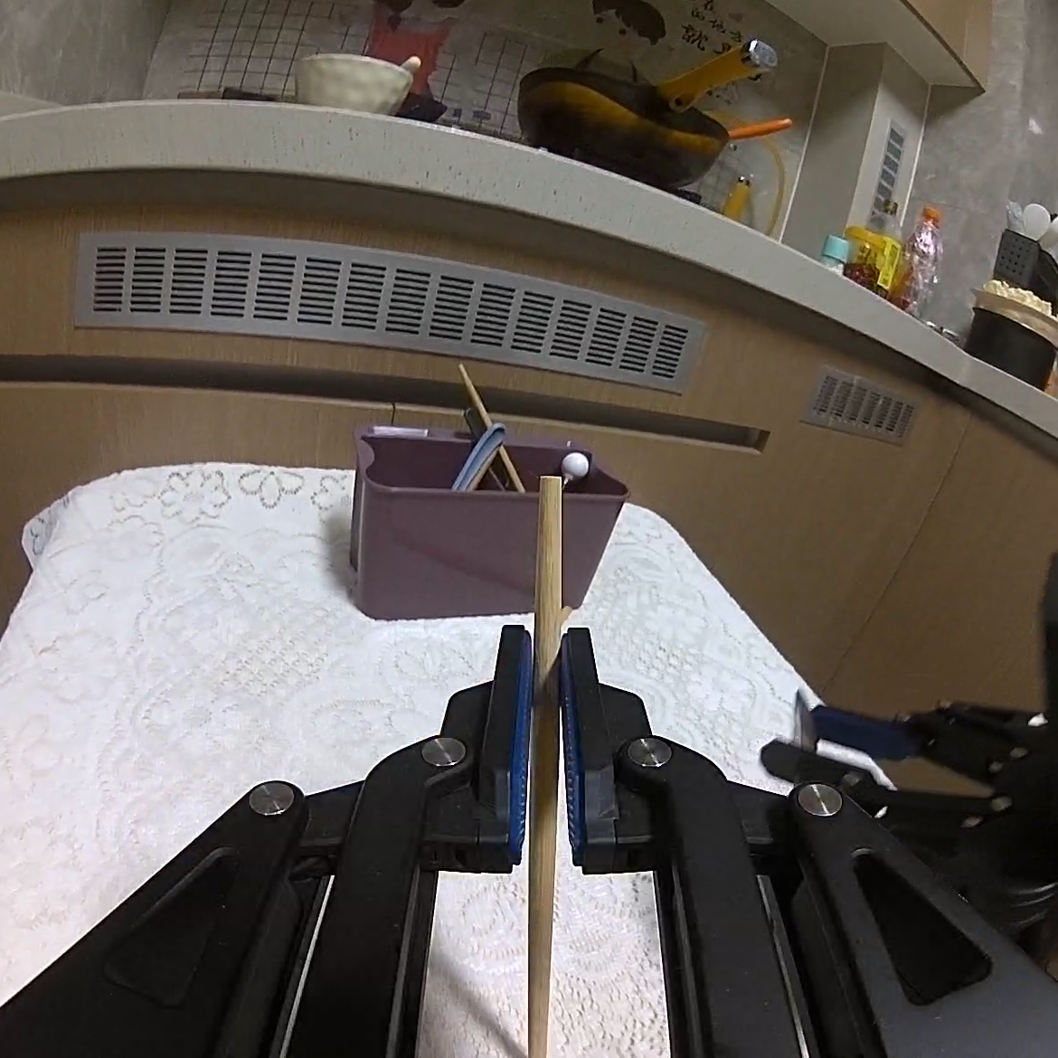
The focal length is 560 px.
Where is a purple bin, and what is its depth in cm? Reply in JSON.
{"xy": [481, 543], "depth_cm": 36.1}
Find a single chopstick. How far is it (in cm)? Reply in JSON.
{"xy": [546, 679], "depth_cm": 11.8}
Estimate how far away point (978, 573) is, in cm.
68.5
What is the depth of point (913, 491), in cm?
80.0
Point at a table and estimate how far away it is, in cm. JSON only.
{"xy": [196, 697], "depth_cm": 25.6}
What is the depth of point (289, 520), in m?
0.42
